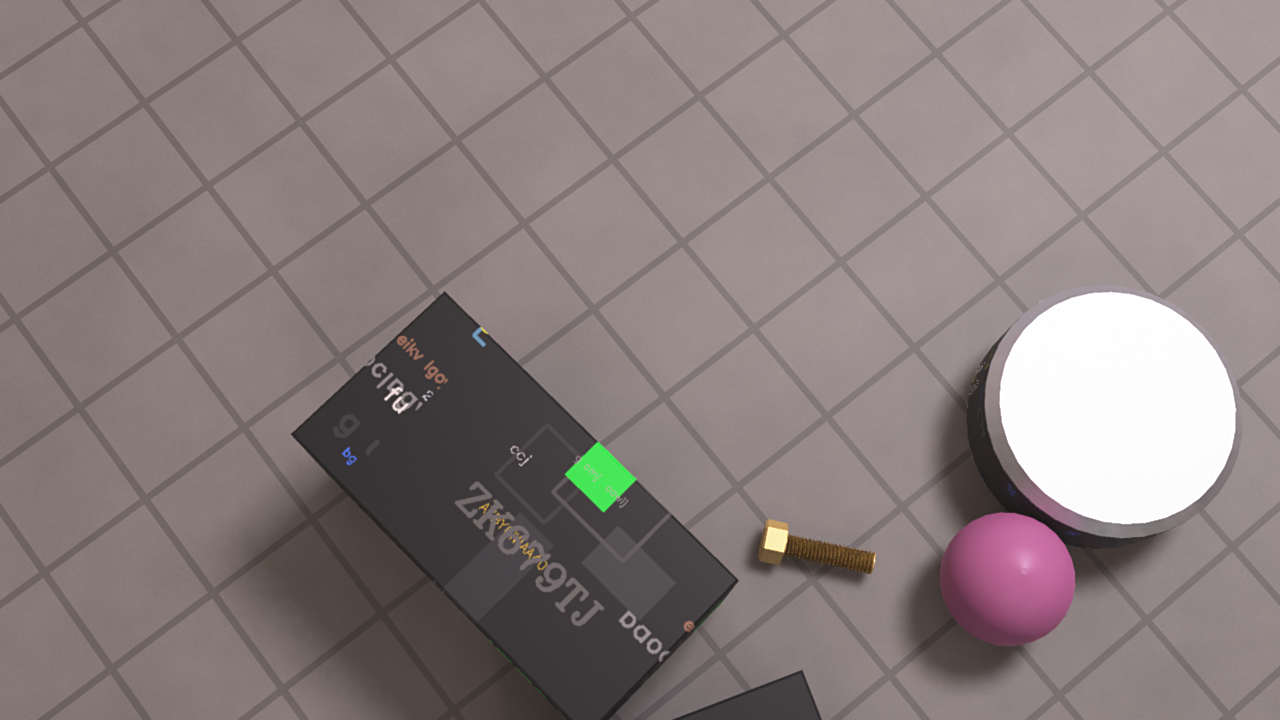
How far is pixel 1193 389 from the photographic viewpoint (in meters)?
0.511

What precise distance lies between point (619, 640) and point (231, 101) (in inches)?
9.92

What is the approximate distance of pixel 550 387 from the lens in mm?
542

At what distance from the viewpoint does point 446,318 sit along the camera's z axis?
472mm

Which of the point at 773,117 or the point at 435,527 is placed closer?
the point at 435,527

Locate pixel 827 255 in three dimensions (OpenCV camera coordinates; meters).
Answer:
(0.067, -0.037, 0.556)

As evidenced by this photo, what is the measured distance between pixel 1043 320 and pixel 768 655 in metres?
0.143

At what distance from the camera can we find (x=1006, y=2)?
58.3 cm

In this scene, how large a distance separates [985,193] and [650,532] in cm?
19.5

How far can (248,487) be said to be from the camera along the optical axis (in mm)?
530

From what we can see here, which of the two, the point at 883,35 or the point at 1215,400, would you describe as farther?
the point at 883,35

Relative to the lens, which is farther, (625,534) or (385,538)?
(385,538)

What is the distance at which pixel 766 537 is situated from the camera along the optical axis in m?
0.518

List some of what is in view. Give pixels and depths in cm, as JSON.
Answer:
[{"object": "bolt", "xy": [810, 550], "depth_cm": 52.1}, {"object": "ball", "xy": [1007, 579], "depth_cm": 48.7}]

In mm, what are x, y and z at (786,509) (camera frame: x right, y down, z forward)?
(50, 51, 533)

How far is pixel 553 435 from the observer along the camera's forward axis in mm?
464

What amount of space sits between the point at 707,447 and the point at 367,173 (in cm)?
15.6

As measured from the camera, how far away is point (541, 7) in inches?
22.74
